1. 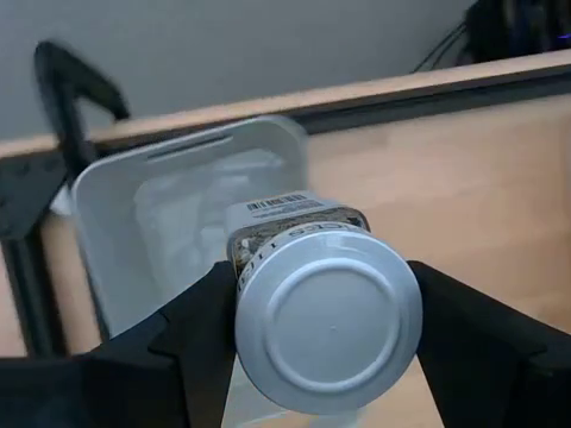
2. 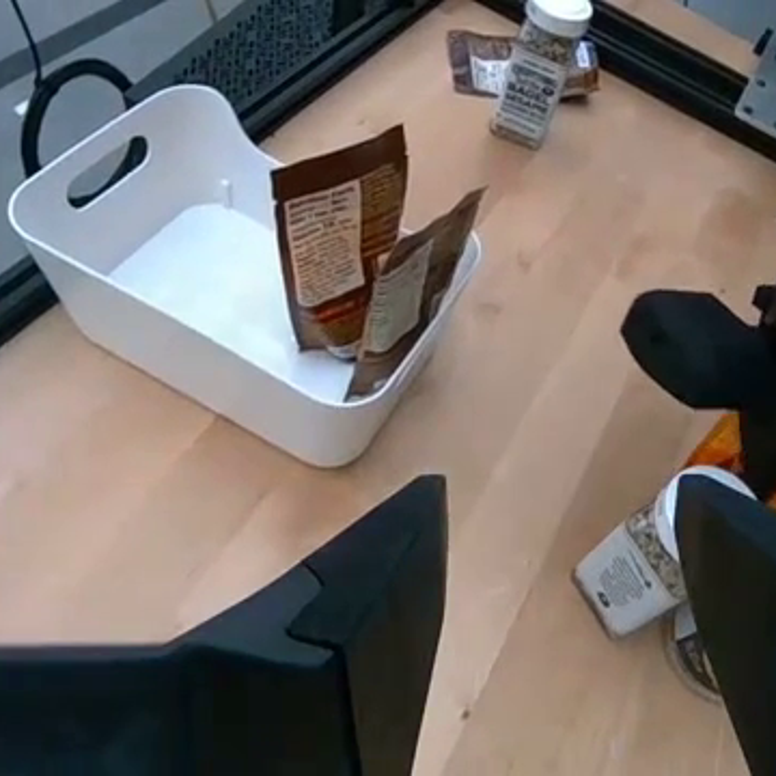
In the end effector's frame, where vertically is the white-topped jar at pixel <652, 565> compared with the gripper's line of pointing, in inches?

4.7 in down

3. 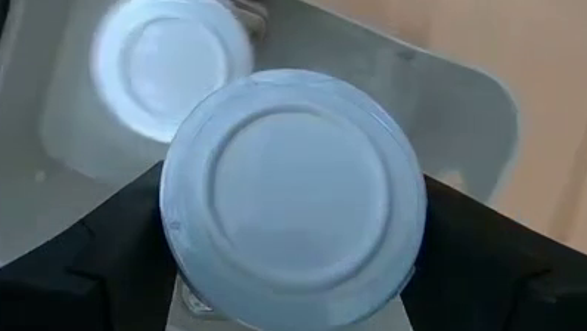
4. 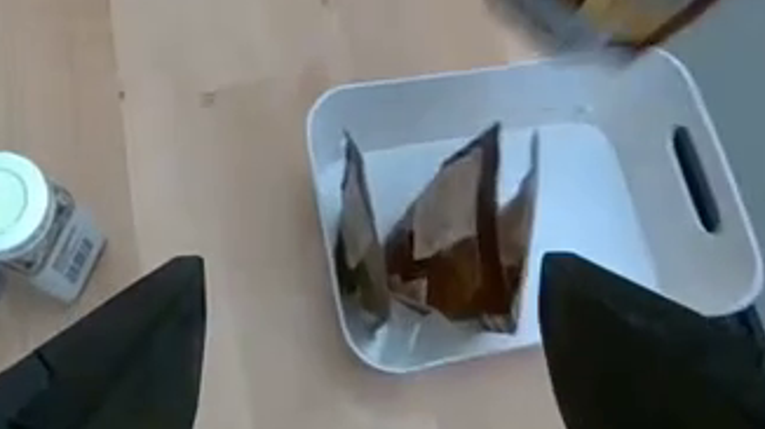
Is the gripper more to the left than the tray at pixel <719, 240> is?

yes

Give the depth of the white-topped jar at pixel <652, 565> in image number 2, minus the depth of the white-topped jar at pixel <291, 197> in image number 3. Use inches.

9.0 in

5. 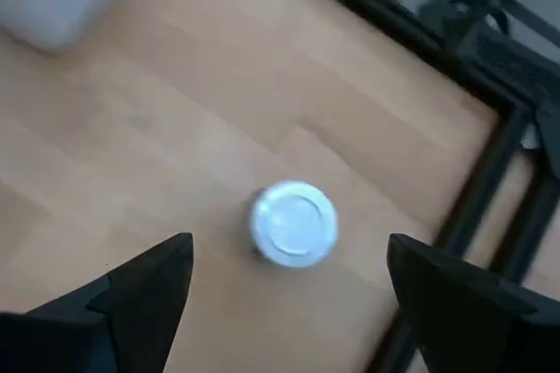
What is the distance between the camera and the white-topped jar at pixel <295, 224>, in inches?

approximately 6.8 in

